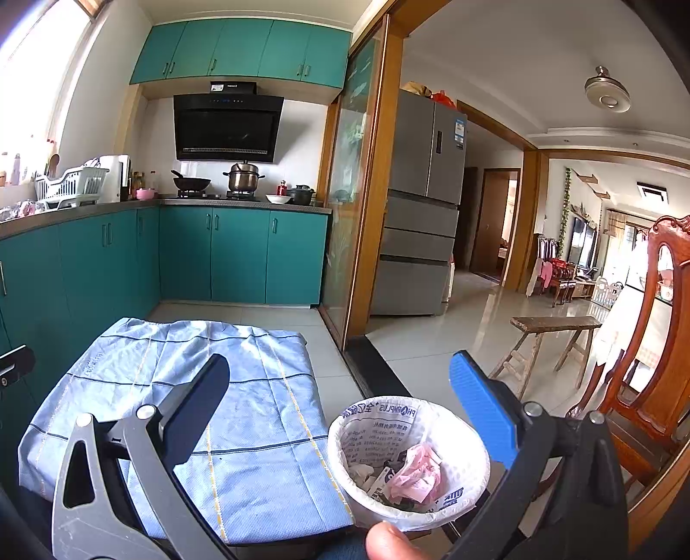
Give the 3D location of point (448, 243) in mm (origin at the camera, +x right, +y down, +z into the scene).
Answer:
(900, -301, 2096)

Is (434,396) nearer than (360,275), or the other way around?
(434,396)

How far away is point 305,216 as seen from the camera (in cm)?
188.4

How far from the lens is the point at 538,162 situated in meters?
3.105

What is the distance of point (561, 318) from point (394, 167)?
1519mm

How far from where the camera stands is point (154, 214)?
4.747ft

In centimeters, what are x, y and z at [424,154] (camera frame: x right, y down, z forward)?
(63.3, -96.3, 181.0)

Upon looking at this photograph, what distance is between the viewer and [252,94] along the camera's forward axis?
158.2 cm

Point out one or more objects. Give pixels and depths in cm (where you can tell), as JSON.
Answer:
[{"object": "wooden chair", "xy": [655, 344]}, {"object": "fridge", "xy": [423, 202], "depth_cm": 192.7}, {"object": "wooden bench", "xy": [555, 325], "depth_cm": 102.9}, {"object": "small bin", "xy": [410, 461], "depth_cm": 40.5}]

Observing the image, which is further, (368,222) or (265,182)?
(265,182)

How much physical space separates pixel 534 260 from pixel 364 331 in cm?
350.6

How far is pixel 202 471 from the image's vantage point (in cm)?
24.7

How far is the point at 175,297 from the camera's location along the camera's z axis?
68.86 inches

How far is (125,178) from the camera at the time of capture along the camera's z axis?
987mm

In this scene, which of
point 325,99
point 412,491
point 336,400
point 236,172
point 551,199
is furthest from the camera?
point 551,199

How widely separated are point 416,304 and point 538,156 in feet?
11.501

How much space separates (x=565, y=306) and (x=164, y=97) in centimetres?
579.2

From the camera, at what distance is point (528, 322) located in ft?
3.453
